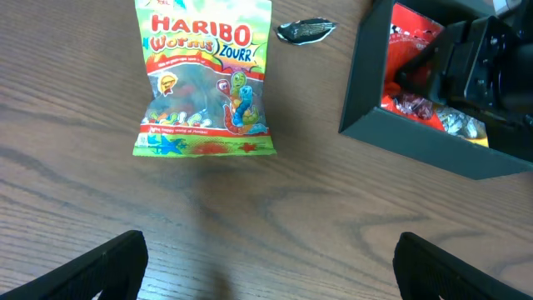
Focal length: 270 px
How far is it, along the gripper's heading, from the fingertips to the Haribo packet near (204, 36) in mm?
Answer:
Approximately 235 mm.
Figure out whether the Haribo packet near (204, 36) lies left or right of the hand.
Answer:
My answer: left.
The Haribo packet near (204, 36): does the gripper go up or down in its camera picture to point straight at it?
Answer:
Up, as the camera sees it.
